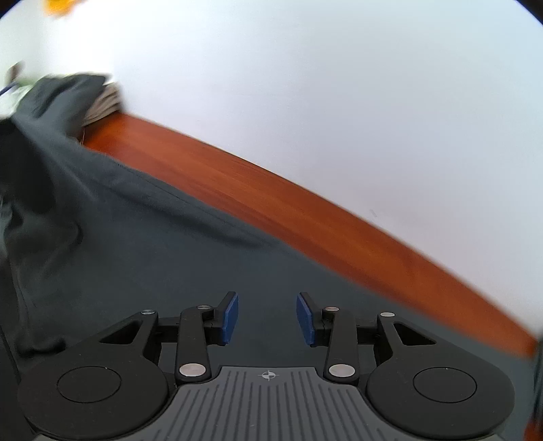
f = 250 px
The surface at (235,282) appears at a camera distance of 33 centimetres.
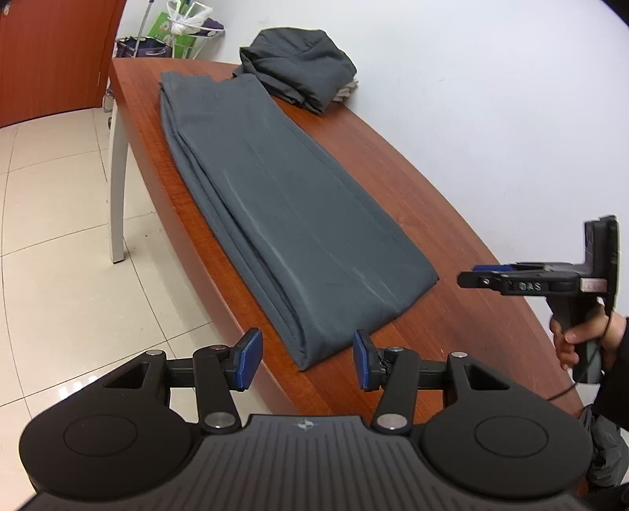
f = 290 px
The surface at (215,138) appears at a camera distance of 37 centimetres.
